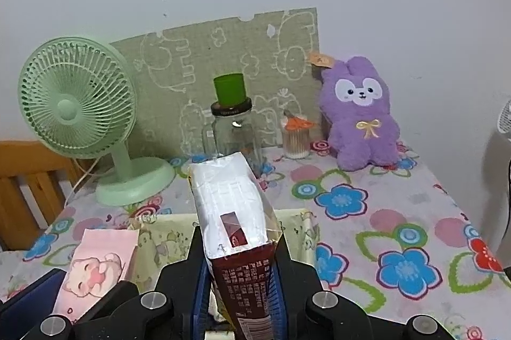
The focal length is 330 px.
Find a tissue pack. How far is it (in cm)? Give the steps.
Position in the image: (234, 211)
Edges: (206, 257), (277, 242)
Span in pixels = sqrt((277 - 206)^2 + (257 - 242)^2) = 73 px
Actual span ≈ 2.1 cm
Distance = focal length * actual span / span in pixels = 330 * 2.1 / 73 = 9.5 cm
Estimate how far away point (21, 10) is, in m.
0.603
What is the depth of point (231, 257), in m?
0.090
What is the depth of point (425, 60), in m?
0.605
